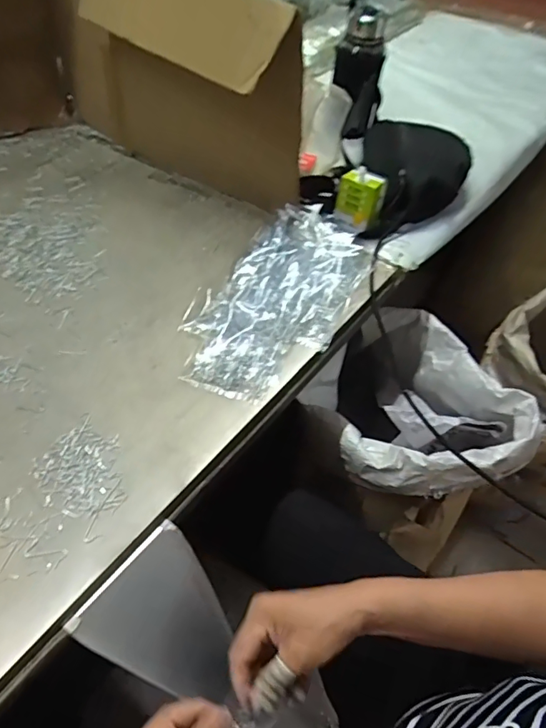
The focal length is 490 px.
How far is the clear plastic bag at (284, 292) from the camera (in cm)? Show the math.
Opposite edges: (343, 231), (200, 387)
True size ≈ 25.7 cm
Apparent size = √((343 - 200)² + (387 - 231)²) = 212 px
Distance from the camera = focal length · true size / apparent size = 490 · 25.7 / 212 = 59.4 cm
